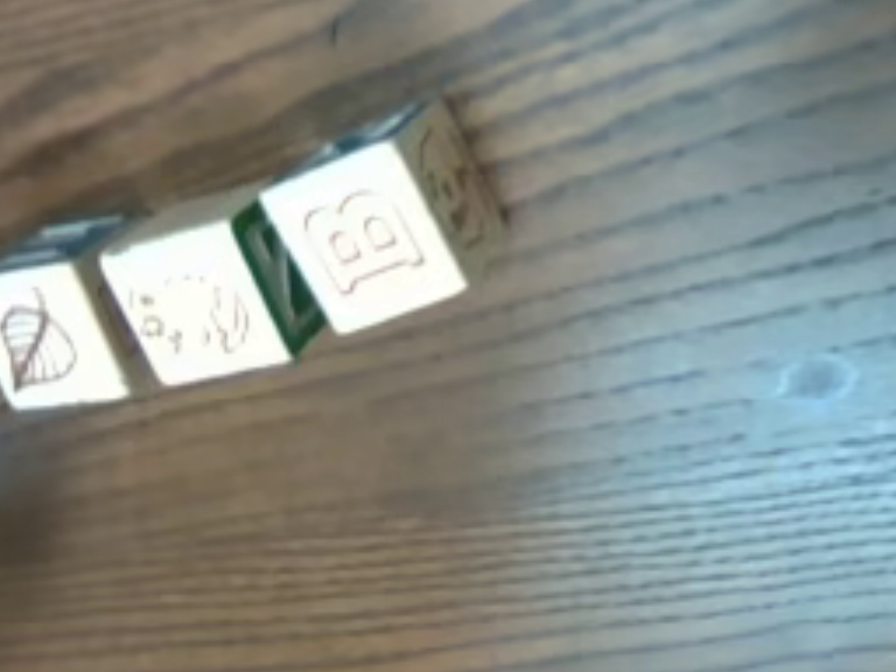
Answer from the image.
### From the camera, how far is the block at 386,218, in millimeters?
201 mm from the camera.

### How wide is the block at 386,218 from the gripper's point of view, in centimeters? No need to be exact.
Probably around 4 cm.

